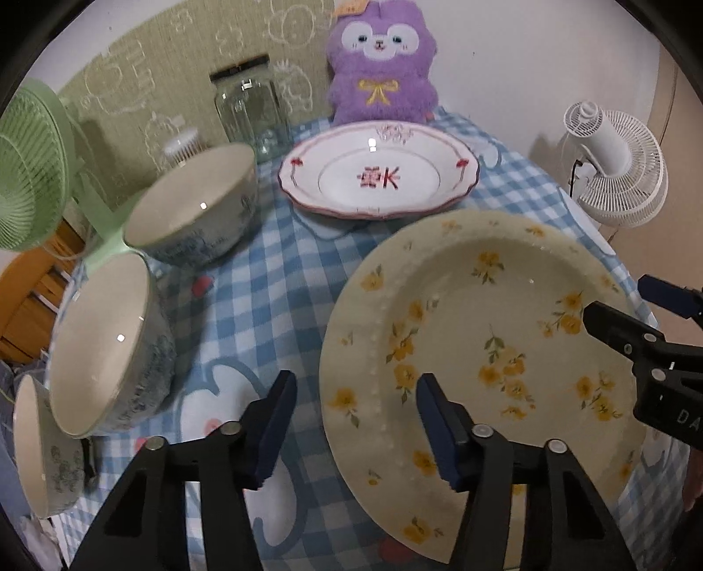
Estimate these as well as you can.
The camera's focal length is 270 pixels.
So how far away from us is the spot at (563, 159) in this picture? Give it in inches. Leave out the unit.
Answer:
19.6
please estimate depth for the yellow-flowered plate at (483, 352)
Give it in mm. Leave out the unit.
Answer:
139
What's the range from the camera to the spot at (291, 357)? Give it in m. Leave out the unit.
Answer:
0.156
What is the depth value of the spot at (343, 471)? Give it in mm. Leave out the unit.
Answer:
95
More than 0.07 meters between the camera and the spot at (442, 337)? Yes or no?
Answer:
Yes.
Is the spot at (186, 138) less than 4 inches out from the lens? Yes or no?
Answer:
No.
